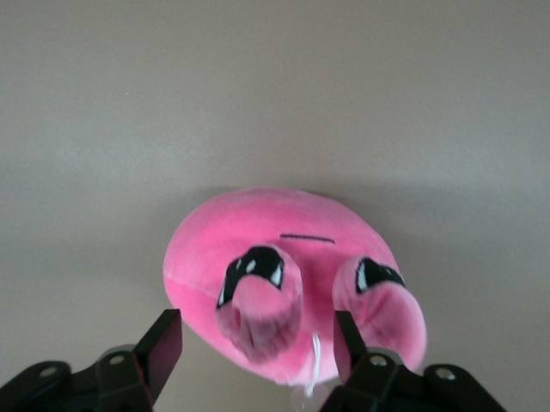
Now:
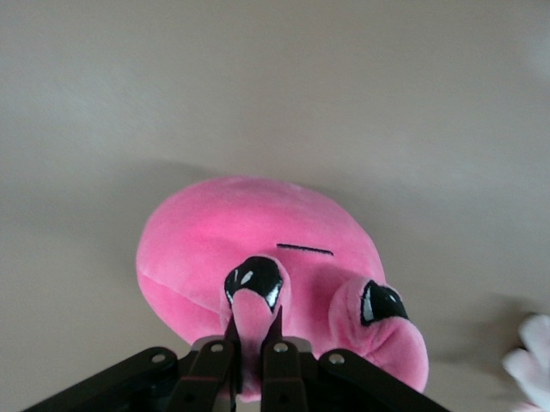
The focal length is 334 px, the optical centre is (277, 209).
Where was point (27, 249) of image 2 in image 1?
[125, 316]
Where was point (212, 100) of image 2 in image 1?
[305, 134]
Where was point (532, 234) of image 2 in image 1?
out of view
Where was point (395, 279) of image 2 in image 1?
[533, 310]
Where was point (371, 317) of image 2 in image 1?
moved
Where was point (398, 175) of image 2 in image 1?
[521, 189]
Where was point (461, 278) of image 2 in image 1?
out of view
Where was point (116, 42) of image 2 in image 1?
[200, 88]
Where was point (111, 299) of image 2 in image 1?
[213, 362]
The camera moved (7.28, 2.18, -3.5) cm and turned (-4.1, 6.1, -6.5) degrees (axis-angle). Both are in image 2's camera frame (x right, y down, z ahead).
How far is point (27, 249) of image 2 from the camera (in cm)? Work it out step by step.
In image 1: (125, 316)
Lens distortion: small
With the camera's turn undone = (125, 316) rotated by (4.1, -6.1, 6.5) degrees = (73, 275)
Shift in x = 73 - 27 = 46 px
Pixels from centre = 73 - 277 = -204 px
Depth = (focal length * move right - pixels from centre * move ahead) / shift = (334 * 7.28 - (-204) * (-3.5)) / 46 = (2431.52 - 714) / 46 = 1717.52 / 46 = 37.3 cm
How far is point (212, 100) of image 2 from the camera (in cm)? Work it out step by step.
In image 1: (305, 134)
Lens distortion: small
With the camera's turn undone = (305, 134) rotated by (4.1, -6.1, 6.5) degrees = (279, 111)
Shift in x = 279 - 212 = 67 px
Pixels from centre = 279 - 277 = 2 px
Depth = (focal length * move right - pixels from centre * move ahead) / shift = (334 * 7.28 - 2 * (-3.5)) / 67 = (2431.52 - (-7)) / 67 = 2438.52 / 67 = 36.4 cm
